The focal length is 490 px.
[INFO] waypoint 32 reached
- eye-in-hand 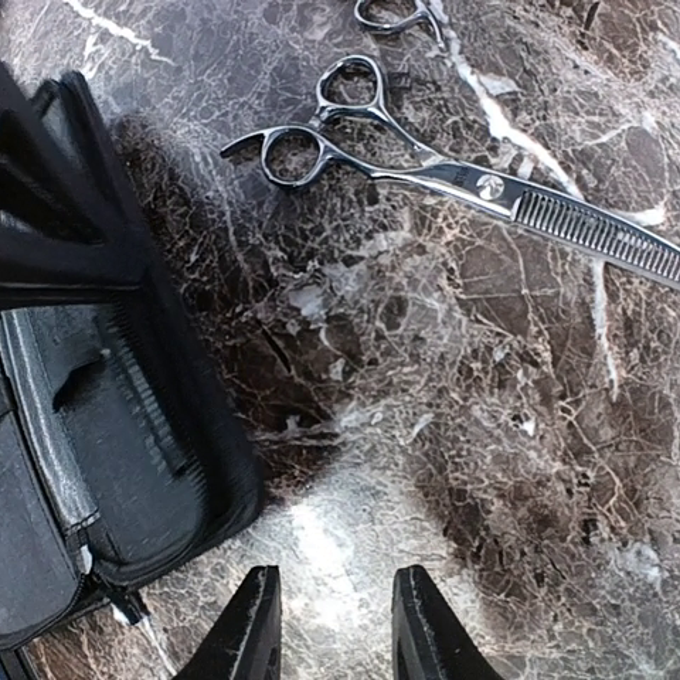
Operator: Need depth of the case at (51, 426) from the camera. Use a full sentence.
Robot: The camera's distance to the case at (51, 426) comes out to 17.9cm.
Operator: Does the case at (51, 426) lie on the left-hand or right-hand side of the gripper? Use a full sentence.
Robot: The side of the gripper that the case at (51, 426) is on is the left.
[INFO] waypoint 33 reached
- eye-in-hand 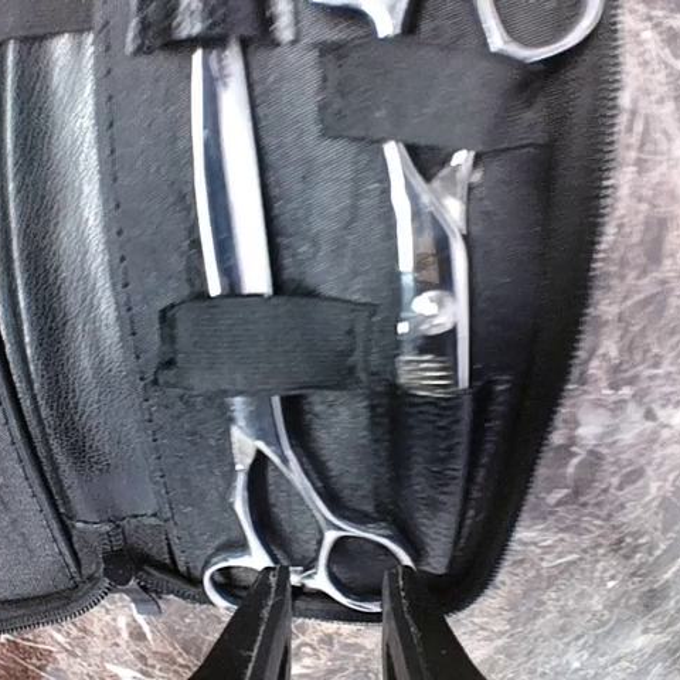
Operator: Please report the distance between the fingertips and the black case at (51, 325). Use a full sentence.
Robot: The black case at (51, 325) is located 8.2cm from the end effector's fingertips.
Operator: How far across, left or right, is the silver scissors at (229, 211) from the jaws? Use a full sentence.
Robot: For the fingers to line up with the silver scissors at (229, 211), the hand should shift 2.0cm left.
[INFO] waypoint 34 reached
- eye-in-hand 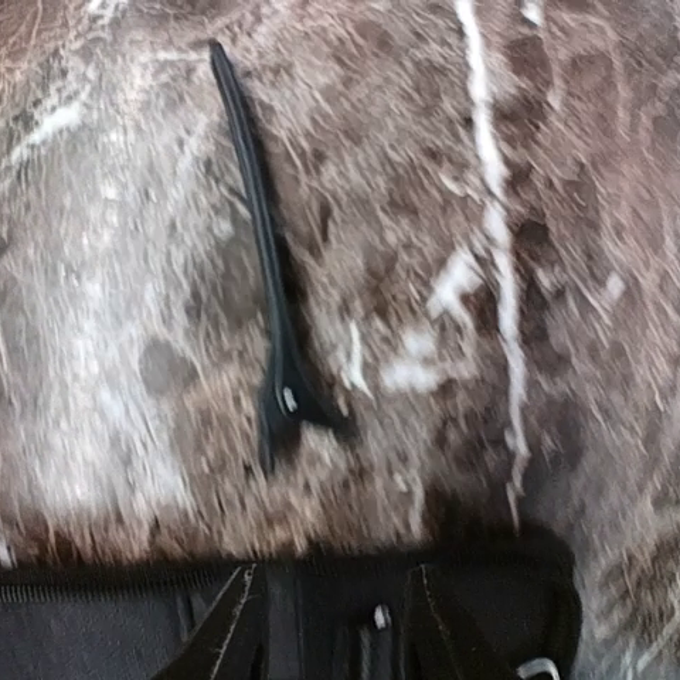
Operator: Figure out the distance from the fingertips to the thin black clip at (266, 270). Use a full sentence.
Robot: The thin black clip at (266, 270) sits 7.9cm from the gripper's fingertips.
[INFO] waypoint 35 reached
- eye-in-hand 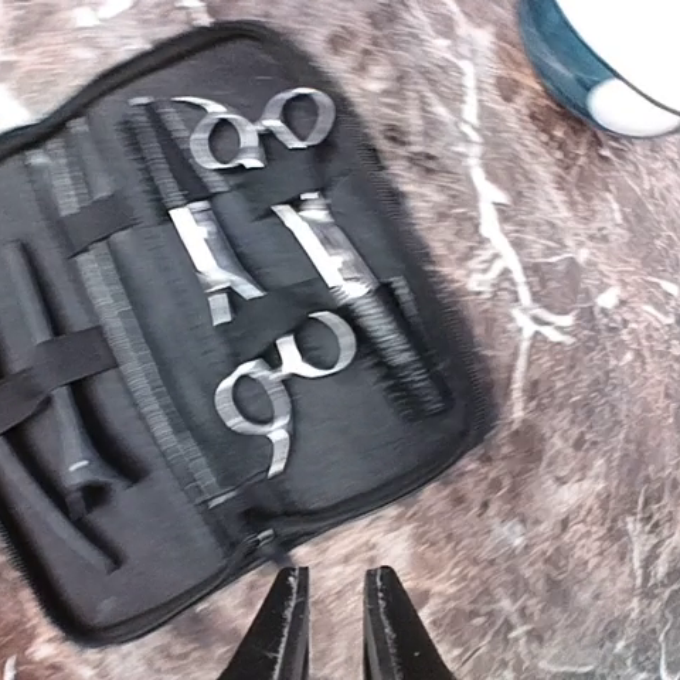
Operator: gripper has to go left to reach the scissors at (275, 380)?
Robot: yes
